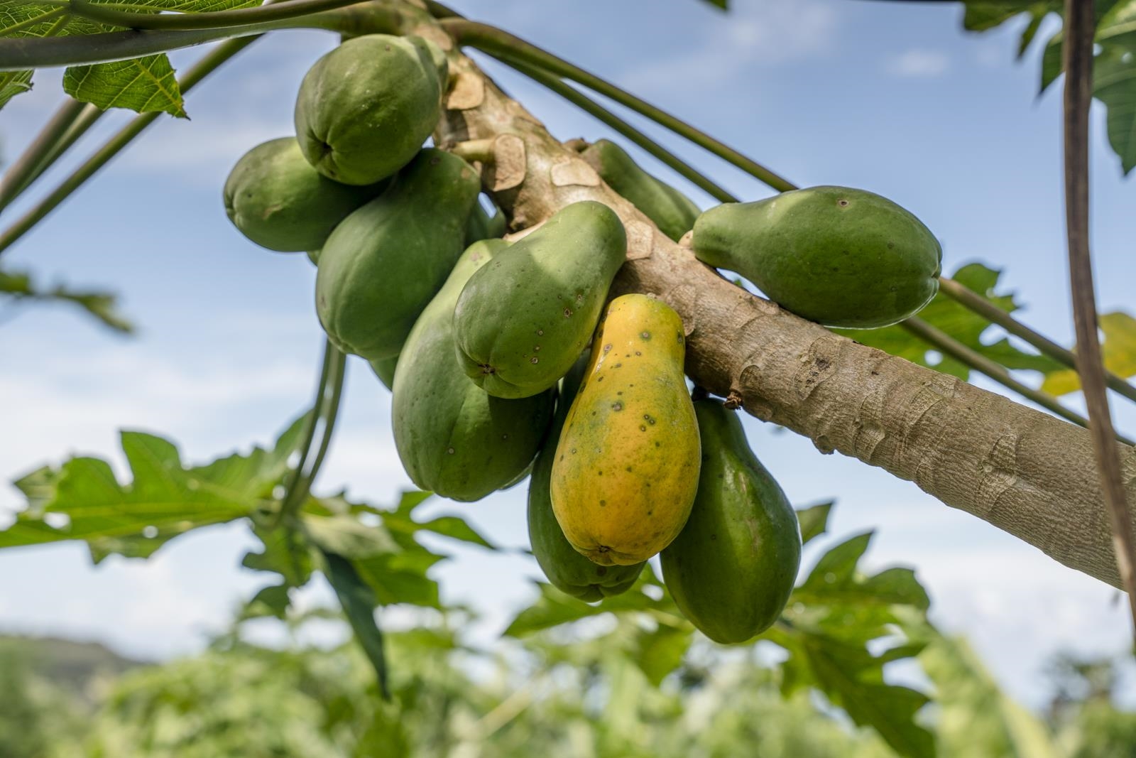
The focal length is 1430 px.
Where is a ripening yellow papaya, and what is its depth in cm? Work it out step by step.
Position in the image: (628, 440)
Endpoints: (610, 565), (647, 297)
Apparent size = √((647 - 610)² + (565 - 297)²) = 271 px
True size ≈ 17.2 cm
Depth = focal length × true size / apparent size = 1430 × 17.2 / 271 = 90.8 cm
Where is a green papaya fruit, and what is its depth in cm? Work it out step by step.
Position in the image: (459, 408)
Endpoints: (459, 258), (473, 499)
Apparent size = √((473 - 459)² + (499 - 258)²) = 241 px
True size ≈ 17.3 cm
Depth = focal length × true size / apparent size = 1430 × 17.3 / 241 = 102.7 cm
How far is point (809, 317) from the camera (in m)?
1.00
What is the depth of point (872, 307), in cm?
99.5
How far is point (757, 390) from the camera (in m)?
0.97
